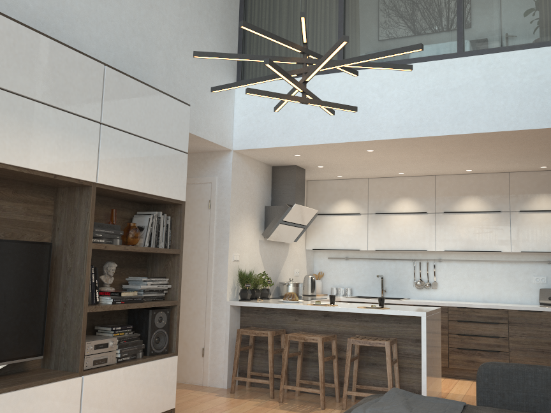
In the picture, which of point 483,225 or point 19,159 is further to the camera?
point 483,225

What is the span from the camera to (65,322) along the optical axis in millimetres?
3553

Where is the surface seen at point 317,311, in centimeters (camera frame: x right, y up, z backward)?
(41, -103, -554)

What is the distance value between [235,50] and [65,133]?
3.02 metres

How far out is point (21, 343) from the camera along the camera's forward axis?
10.8 feet

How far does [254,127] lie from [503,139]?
2.40 metres

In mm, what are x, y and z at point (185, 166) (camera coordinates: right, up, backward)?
(-716, 317, -4494)

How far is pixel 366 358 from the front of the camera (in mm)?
5288

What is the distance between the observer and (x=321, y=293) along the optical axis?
7832mm

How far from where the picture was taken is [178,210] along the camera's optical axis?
4.49m

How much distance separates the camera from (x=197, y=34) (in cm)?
532

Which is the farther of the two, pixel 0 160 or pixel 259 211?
pixel 259 211

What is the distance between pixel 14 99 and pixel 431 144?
12.2 feet

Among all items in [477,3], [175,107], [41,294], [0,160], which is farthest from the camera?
[477,3]

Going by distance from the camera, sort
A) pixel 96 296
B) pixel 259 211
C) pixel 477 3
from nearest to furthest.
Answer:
pixel 96 296, pixel 477 3, pixel 259 211

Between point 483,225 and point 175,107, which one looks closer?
point 175,107

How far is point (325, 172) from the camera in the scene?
7.06 m

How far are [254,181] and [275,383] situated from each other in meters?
2.16

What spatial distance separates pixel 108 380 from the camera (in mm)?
3665

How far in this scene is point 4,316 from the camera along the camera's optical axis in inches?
126

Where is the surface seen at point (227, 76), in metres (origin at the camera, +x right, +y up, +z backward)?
(-0.49, 1.35, -5.84)

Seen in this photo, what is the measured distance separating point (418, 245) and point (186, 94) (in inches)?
139

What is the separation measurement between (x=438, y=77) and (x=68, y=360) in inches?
149
